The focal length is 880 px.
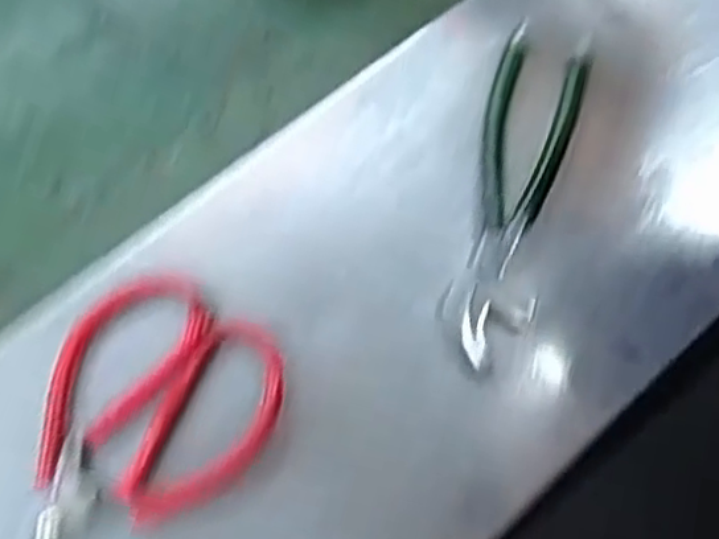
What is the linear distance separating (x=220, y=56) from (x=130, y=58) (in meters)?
0.050

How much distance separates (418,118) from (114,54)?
17.6 cm

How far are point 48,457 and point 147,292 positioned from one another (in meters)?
0.085

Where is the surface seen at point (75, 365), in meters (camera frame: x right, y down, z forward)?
(-0.129, 0.043, 0.447)

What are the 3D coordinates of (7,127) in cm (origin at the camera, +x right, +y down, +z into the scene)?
(-18.9, -8.0, 51.8)

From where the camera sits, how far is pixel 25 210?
0.514m

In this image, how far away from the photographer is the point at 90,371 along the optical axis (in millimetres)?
449

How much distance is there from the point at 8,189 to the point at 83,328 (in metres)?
0.115

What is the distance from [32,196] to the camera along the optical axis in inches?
20.26

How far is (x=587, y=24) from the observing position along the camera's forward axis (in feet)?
1.682

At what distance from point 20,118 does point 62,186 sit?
45 millimetres

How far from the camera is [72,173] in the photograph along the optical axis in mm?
515

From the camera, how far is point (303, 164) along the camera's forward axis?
18.84 inches

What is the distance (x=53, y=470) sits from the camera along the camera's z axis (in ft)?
1.451

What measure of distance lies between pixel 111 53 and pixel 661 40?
32.1 centimetres

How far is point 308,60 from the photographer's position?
1.766 feet

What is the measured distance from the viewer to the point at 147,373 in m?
0.454

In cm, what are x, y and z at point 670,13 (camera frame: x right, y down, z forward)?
(18.6, -15.4, 49.3)
